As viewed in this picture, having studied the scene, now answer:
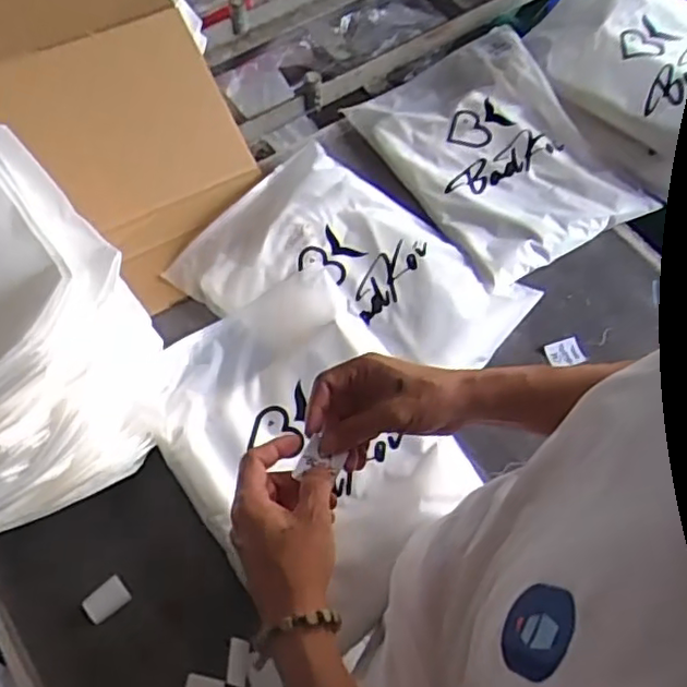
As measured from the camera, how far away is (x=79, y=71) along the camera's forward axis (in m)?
0.899

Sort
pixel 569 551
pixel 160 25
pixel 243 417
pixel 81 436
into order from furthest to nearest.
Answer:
pixel 160 25 > pixel 243 417 > pixel 81 436 > pixel 569 551

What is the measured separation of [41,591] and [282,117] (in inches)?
26.12

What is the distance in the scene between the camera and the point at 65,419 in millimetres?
618

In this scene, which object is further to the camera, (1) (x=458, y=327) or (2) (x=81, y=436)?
(1) (x=458, y=327)

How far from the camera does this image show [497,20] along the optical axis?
106.1 cm

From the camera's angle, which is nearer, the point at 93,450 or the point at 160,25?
the point at 93,450

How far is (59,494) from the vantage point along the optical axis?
2.153 feet

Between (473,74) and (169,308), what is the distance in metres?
0.523

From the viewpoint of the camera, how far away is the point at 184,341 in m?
0.766

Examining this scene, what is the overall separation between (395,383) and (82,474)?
1.058ft

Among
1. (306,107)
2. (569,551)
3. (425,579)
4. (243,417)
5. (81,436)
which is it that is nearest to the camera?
(569,551)

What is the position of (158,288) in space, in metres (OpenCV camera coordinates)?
(-0.218, -0.065, 0.828)

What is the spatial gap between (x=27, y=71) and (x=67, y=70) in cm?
4.6

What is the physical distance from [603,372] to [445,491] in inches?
8.18

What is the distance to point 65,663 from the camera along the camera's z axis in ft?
2.161

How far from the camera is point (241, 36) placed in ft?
3.452

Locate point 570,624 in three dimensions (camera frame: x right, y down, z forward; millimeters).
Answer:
(90, 111, 276)

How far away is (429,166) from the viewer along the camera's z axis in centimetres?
91.2

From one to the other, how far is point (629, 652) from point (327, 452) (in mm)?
334

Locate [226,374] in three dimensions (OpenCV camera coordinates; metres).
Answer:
(-0.128, 0.034, 0.768)

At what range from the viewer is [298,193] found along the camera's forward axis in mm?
875

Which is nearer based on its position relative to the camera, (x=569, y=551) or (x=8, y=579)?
(x=569, y=551)
